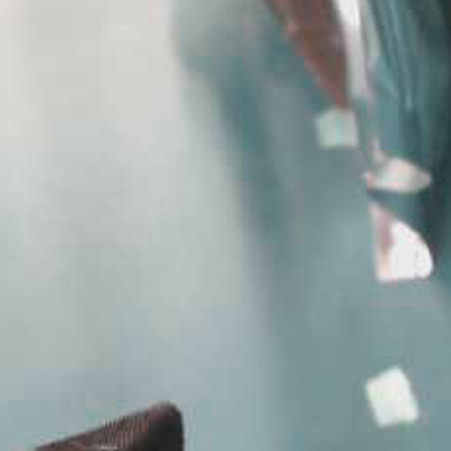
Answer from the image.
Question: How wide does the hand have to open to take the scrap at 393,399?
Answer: about 0.014 m

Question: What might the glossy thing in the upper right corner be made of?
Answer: It looks like shiny metal or glossy plastic, judging by its bright, smooth reflections.

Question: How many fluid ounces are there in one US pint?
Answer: 16 fluid ounces

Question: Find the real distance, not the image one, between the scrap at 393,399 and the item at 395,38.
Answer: about 0.154 m

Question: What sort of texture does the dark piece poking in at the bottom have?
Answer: It has fine, closely spaced ridges running across it.

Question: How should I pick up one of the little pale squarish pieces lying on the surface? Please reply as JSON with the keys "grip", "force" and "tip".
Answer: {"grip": "pinch it by opposite edges", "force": "light", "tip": "come down slowly so it isn't pushed away"}

